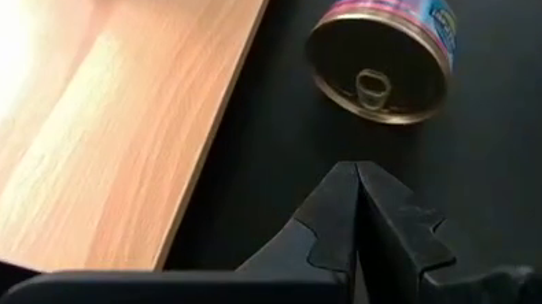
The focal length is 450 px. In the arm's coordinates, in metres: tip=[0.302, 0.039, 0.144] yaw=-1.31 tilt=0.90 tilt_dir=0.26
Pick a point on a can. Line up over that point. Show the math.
Can: at (380, 43)
Going straight down, the gripper lands at: (339, 291)
Gap right in the image ≈ 0.022 m
Gap up in the image ≈ 0.108 m
Image right, in the arm's axes = (cos(yaw), sin(yaw)) = (cos(-1.31), sin(-1.31)) = (0.258, -0.966)
Image up, in the arm's axes = (-sin(yaw), cos(yaw)) = (0.966, 0.258)
Move = gap right × image right + gap up × image up = 0.022 × (0.258, -0.966) + 0.108 × (0.966, 0.258) = (0.110, 0.007) m
Goal = tip + move = (0.302, 0.039) + (0.110, 0.007) = (0.412, 0.046) m
Distance to move = √(0.110² + 0.007²) = 0.110 m
Lined up to begin with (within 0.02 m)? 0.110 ≥ 0.02, so no
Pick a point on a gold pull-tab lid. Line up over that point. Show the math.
Gold pull-tab lid: at (372, 81)
Going straight down, the gripper lands at: (339, 291)
Gap right in the image ≈ 0.020 m
Gap up in the image ≈ 0.106 m
Image right, in the arm's axes = (cos(yaw), sin(yaw)) = (cos(-1.31), sin(-1.31)) = (0.258, -0.966)
Image up, in the arm's axes = (-sin(yaw), cos(yaw)) = (0.966, 0.258)
Move = gap right × image right + gap up × image up = 0.020 × (0.258, -0.966) + 0.106 × (0.966, 0.258) = (0.108, 0.008) m
Goal = tip + move = (0.302, 0.039) + (0.108, 0.008) = (0.410, 0.047) m
Distance to move = √(0.108² + 0.008²) = 0.108 m
Lined up to begin with (within 0.02 m)? 0.108 ≥ 0.02, so no
